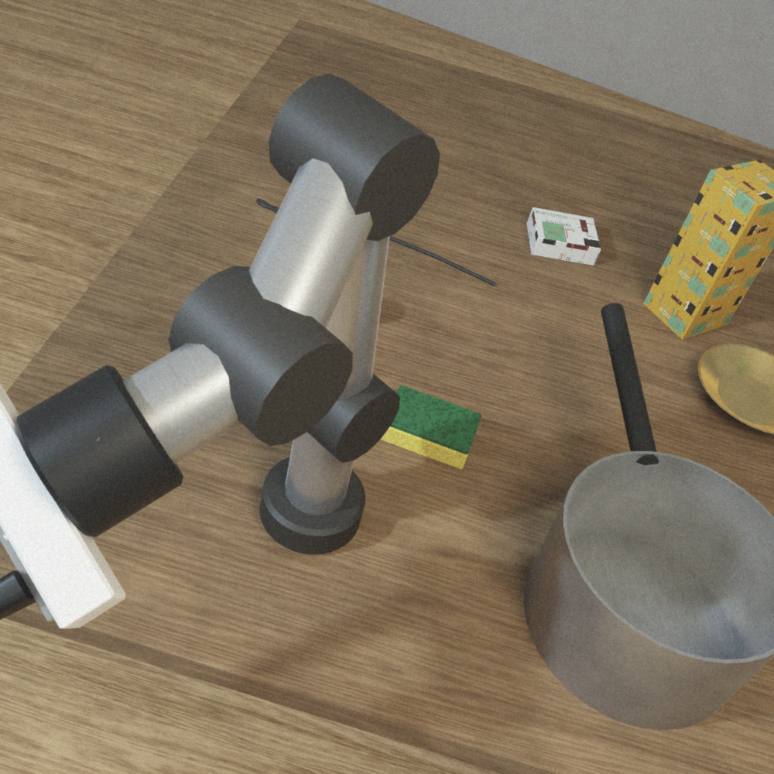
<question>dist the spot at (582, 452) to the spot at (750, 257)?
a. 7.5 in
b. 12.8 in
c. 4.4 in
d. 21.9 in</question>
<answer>b</answer>
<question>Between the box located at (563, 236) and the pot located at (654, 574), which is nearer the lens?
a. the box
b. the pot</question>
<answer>b</answer>
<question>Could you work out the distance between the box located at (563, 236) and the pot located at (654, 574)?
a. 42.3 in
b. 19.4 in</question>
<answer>b</answer>
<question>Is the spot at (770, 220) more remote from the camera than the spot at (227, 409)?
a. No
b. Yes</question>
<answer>b</answer>
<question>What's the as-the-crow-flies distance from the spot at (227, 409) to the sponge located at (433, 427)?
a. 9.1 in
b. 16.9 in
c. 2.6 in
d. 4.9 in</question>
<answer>b</answer>
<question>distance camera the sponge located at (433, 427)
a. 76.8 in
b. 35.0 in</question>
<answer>b</answer>
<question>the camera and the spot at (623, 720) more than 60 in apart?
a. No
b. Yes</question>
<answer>a</answer>
